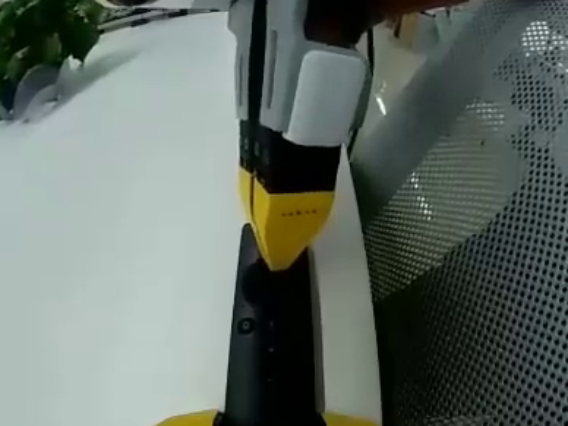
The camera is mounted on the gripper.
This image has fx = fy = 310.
Weighing point (327, 384) against point (314, 95) for camera distance, the nearer is point (314, 95).
Weighing point (185, 57) against point (296, 73) for camera distance, the nearer is point (296, 73).
Weighing point (117, 376) against point (420, 111) for camera distance, the nearer is point (117, 376).
The z-distance from the camera to point (340, 378) is 12.4 cm.
distance from point (420, 111) to point (314, 95) is roughly 14.7 cm
